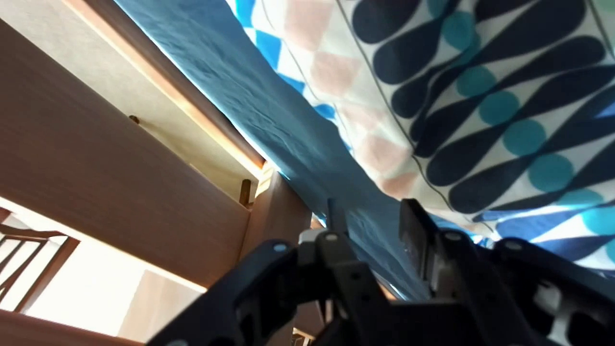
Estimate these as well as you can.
**How far away does the plain blue sheet at (x=297, y=134) sit from the point where this was shot? Use cm.**
Approximately 46.0 centimetres

**Depth of the spot at pixel (x=148, y=243) from the viewer? Use cm.**
Approximately 39.8 centimetres

**Camera-wise, the spot at pixel (x=64, y=30) or the spot at pixel (x=43, y=184), which is closer?**
The spot at pixel (x=43, y=184)

**Let me know the depth of the spot at pixel (x=93, y=43). Use cm.**
Approximately 116.6 centimetres

**what's the real distance the plain blue sheet at (x=297, y=134) to the spot at pixel (x=360, y=266)
Use cm.**
Approximately 36.9 centimetres

**Tell me how far into the scene the spot at pixel (x=360, y=266) sits, measured from the camera. Use cm.**
Approximately 10.2 centimetres

